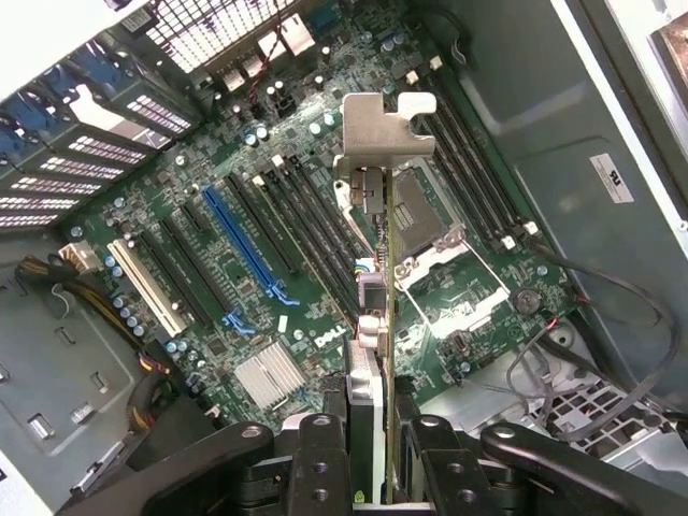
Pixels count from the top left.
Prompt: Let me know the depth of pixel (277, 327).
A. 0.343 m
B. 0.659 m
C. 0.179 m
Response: A

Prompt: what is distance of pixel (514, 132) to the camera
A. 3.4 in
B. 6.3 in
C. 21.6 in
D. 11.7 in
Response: D

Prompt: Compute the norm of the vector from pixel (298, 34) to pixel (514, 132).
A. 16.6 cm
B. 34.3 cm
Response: A

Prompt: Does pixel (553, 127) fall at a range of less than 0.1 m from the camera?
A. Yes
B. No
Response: B

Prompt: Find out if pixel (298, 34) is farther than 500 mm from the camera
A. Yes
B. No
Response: B

